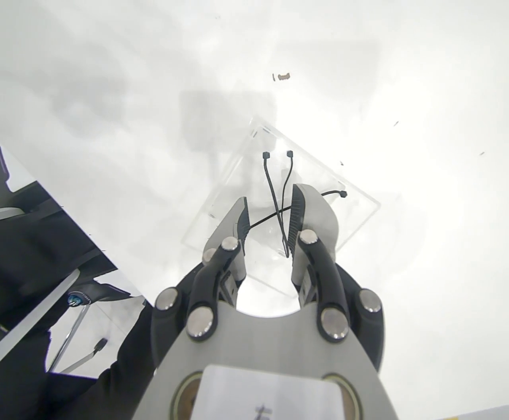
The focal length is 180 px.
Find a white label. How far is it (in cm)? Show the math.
Pixel: (228, 393)
Edges: (198, 392), (340, 392)
Apparent size = 340 - 198 = 142 px
Physical size ≈ 3.6 cm
Depth = focal length · physical size / apparent size = 180 · 3.6 / 142 = 4.6 cm
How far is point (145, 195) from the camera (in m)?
0.150
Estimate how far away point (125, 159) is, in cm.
14.0
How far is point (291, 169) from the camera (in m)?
0.143
